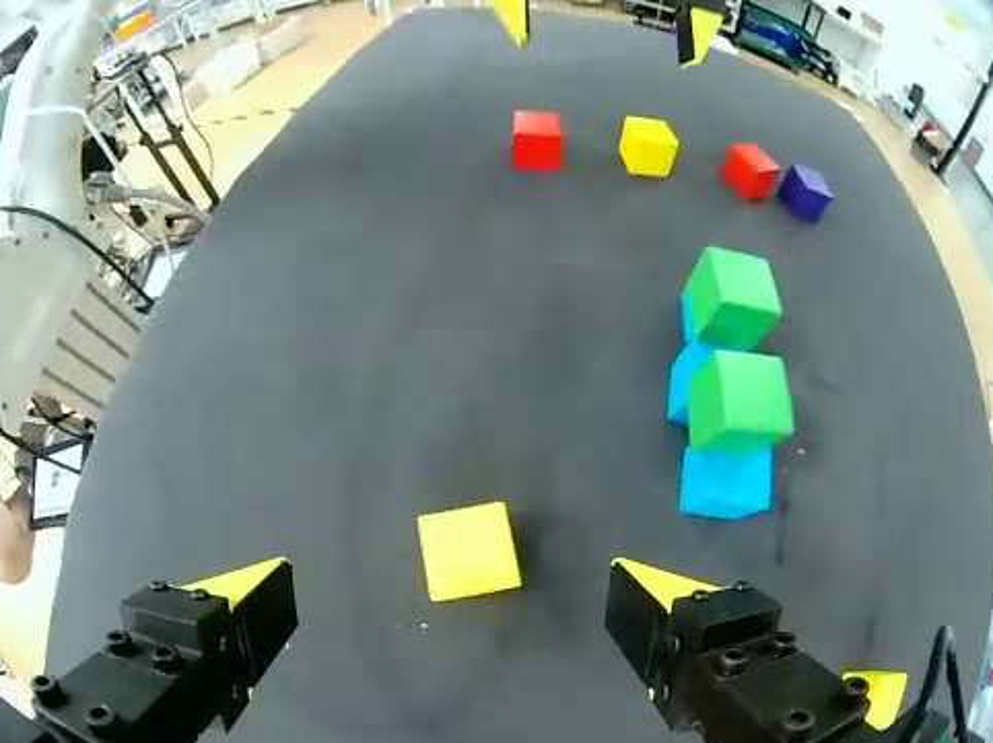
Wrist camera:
If the picture were reflected across its vertical centre line, is the red cube near <538, 130> then to the right or left of the green cube near <738, 387>? right
Consider two statements: the red cube near <538, 130> is to the right of the green cube near <738, 387>, and the red cube near <538, 130> is to the left of the green cube near <738, 387>. Which statement holds, the first claim or the second claim? the second claim
In a camera coordinate system whose z axis points into the scene, would the yellow cube near <468, 552> sit at a lower z than the red cube near <538, 130>? yes
In a depth map coloured red for near and blue for far, would the red cube near <538, 130> be bluer than the green cube near <738, 387>? yes
Pulling the purple cube near <804, 192> toward the side edge of the photo it's farthest from: right or left? left
